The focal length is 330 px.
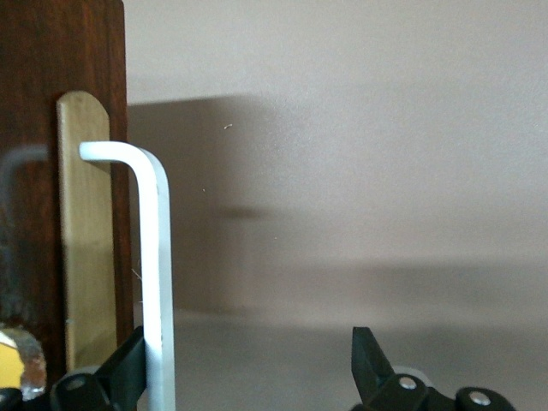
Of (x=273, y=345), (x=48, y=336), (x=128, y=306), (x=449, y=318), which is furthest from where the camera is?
(x=273, y=345)

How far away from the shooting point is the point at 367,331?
13.9 cm

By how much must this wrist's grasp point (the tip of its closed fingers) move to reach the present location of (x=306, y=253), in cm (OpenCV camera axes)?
(3.4, -2.7, 10.0)

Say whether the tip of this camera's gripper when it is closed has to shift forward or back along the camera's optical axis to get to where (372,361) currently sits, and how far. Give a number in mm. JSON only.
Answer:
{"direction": "back", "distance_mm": 47}

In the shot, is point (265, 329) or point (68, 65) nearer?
point (68, 65)

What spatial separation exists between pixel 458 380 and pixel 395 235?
12.0 cm

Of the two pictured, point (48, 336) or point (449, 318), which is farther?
point (449, 318)

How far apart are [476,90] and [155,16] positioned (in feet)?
0.857

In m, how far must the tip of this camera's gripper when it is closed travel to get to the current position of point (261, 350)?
0.123

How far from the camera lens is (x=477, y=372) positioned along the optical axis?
246 millimetres

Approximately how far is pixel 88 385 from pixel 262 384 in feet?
0.654

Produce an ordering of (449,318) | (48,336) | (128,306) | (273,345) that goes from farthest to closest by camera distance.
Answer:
1. (273,345)
2. (449,318)
3. (128,306)
4. (48,336)

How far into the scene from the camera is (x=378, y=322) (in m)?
0.257

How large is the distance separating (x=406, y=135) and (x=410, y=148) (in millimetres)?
10

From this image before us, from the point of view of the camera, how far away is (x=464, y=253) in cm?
24.4

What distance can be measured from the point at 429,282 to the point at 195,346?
0.198 metres

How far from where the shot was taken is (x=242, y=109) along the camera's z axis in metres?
0.268

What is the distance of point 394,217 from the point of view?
251 millimetres

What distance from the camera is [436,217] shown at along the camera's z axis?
24.6cm

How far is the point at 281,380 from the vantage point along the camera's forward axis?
273mm

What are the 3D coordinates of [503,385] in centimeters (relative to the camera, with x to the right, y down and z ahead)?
(16.7, 13.0, 24.3)

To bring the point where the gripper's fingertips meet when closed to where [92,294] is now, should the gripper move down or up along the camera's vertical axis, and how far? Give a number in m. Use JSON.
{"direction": "up", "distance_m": 0.026}

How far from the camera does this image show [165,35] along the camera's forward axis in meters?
0.276

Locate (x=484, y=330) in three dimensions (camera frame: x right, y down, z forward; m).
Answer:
(0.154, 0.090, 0.244)

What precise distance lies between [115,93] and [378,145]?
0.595 feet

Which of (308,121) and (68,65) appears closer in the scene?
(68,65)

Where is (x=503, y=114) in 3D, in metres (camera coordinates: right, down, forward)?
(0.162, -0.068, 0.235)
